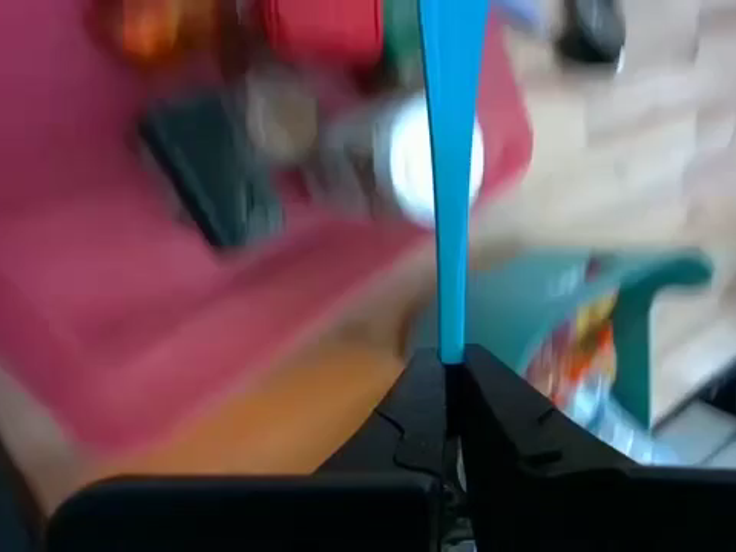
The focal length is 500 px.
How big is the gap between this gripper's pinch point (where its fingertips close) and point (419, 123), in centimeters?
10.5

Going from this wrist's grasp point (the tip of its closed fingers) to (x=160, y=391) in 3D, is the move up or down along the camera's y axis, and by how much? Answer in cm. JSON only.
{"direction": "down", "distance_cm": 3.4}

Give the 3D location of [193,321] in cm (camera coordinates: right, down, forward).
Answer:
(-8.9, 2.3, 26.1)

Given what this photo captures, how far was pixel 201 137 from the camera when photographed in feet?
0.614

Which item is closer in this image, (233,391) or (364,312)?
(233,391)

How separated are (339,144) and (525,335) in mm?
123

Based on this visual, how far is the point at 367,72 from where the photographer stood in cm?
24.9

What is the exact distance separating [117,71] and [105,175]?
0.047 meters

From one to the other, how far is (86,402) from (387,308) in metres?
0.173

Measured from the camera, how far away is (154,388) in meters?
0.239

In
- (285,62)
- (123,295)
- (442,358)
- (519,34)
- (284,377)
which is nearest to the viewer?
(442,358)

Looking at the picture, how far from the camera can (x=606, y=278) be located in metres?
0.259

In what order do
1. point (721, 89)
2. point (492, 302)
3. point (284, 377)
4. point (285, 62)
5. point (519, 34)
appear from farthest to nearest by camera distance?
point (721, 89) > point (519, 34) > point (284, 377) > point (492, 302) > point (285, 62)

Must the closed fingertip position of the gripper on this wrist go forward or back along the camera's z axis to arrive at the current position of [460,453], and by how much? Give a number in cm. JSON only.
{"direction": "back", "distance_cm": 2.2}

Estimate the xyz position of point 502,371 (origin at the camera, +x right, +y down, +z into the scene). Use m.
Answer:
(0.024, 0.017, 0.089)

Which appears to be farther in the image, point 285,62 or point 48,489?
point 48,489

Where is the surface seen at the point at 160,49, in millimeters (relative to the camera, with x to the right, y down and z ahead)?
(-85, -92, 208)

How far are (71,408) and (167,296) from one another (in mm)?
67

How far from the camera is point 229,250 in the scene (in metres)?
0.191

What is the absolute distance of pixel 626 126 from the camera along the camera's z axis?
0.399m

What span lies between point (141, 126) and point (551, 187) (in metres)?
0.291

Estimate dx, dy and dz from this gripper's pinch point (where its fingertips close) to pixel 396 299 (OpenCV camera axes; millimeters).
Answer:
(2, -4, 218)

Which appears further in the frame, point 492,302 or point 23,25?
point 492,302

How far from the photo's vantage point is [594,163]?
390 mm

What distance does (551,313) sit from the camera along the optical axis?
23.6cm

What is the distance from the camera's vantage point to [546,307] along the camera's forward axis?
0.243m

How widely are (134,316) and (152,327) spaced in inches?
0.40
